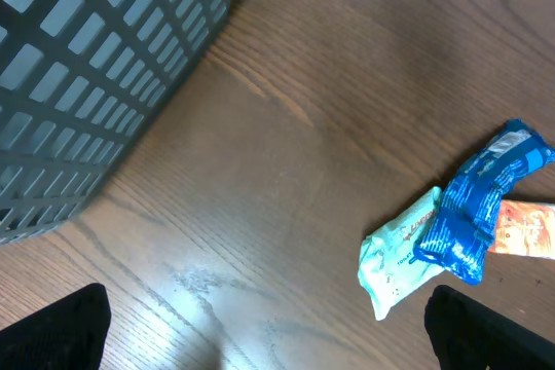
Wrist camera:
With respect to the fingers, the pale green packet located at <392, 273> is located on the right.
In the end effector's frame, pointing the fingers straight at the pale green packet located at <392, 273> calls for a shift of 0.124 meters to the right and 0.148 meters down.
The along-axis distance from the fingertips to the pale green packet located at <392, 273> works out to 0.184 meters.
